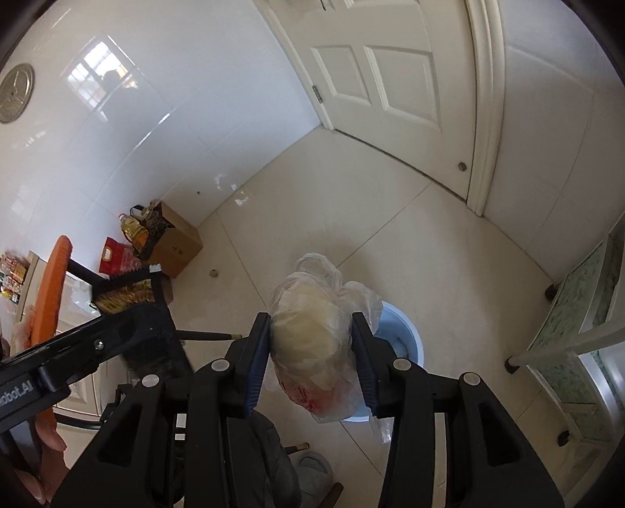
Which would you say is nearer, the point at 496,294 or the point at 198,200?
the point at 496,294

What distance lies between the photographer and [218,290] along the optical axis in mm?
1031

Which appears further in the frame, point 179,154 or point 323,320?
point 179,154

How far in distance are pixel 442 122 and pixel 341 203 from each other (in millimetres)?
527

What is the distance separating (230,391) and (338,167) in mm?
1143

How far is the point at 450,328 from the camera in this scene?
0.610m

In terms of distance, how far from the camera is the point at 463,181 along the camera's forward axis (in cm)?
69.7

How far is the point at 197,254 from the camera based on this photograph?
3.950 ft

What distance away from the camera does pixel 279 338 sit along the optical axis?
0.107 metres

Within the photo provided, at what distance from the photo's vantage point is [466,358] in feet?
1.792

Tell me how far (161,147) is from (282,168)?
66.1cm

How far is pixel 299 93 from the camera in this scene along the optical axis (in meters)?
1.123

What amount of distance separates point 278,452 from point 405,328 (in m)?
0.356

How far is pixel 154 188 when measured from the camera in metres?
1.041

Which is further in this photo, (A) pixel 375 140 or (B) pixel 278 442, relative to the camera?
(A) pixel 375 140

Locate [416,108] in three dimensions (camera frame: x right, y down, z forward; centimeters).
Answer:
(36.6, -49.7, 63.2)

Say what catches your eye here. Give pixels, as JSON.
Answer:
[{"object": "clear plastic bag", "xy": [316, 332]}]

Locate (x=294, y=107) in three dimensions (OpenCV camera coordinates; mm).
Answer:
(-67, -843, 1174)
